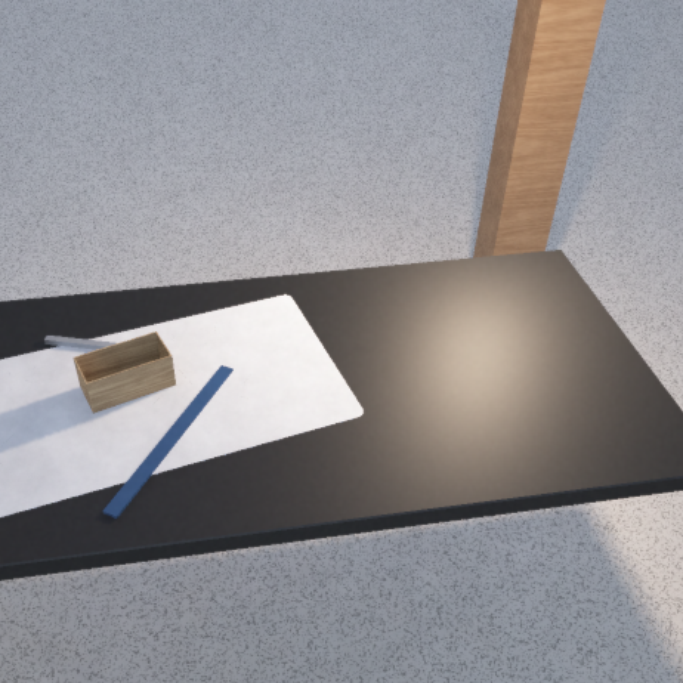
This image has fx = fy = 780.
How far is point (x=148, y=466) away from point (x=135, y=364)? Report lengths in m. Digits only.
0.190
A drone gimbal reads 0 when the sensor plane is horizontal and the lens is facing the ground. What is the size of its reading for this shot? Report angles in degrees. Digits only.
50
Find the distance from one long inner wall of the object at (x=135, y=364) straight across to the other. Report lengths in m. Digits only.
0.056
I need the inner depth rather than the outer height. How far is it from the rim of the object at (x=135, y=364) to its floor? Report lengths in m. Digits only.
0.052
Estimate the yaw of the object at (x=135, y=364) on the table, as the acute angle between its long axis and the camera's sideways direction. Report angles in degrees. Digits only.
31
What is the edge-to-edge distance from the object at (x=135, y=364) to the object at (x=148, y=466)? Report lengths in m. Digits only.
0.039
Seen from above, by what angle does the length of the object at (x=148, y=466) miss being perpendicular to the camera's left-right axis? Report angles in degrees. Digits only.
21
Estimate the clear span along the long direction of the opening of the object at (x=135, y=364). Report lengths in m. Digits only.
0.114
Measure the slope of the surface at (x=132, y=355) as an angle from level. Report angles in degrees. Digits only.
90
